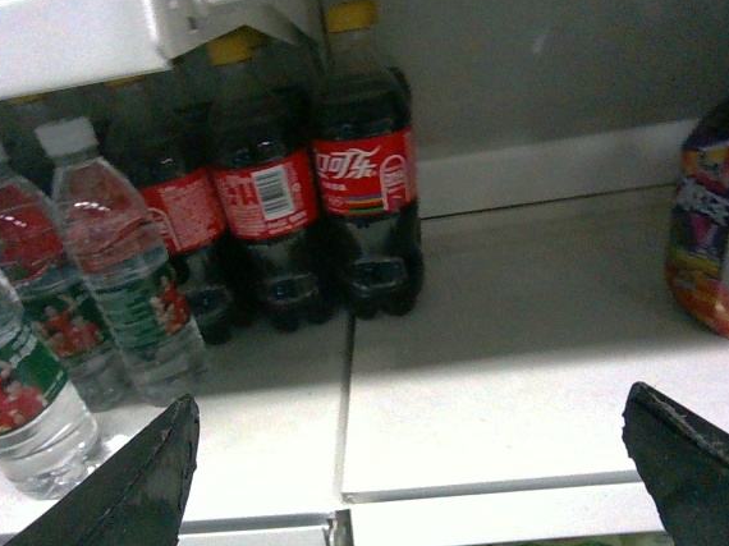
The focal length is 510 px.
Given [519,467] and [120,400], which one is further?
[120,400]

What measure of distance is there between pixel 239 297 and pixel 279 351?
0.201ft

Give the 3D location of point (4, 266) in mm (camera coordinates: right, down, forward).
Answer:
(-245, -4, 344)

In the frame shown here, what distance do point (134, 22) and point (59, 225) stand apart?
0.22 meters

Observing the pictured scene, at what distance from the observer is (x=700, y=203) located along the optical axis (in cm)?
34.5

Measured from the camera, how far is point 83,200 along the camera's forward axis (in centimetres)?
32.9

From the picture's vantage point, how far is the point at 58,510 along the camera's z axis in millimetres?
67

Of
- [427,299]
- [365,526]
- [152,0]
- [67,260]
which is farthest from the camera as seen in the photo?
[427,299]

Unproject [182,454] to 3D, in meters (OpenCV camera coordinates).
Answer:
(-0.032, 0.032, 0.089)

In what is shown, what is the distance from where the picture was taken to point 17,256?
1.126 ft

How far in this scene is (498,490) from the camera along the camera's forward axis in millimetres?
287

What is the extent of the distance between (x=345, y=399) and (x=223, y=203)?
181mm

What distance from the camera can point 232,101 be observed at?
0.38 m

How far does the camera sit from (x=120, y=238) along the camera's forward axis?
34.0cm

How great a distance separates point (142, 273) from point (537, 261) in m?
0.34

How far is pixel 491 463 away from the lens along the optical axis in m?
0.30

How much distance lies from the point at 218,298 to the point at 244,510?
187 millimetres

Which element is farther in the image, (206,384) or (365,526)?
(206,384)

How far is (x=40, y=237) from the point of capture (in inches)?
13.64

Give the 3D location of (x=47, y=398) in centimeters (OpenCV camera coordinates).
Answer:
(-19.9, 7.9, 31.6)

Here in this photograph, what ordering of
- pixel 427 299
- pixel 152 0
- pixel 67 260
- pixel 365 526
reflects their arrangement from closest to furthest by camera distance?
1. pixel 152 0
2. pixel 365 526
3. pixel 67 260
4. pixel 427 299

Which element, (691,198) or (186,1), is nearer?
(186,1)

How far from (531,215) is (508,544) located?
0.33 m
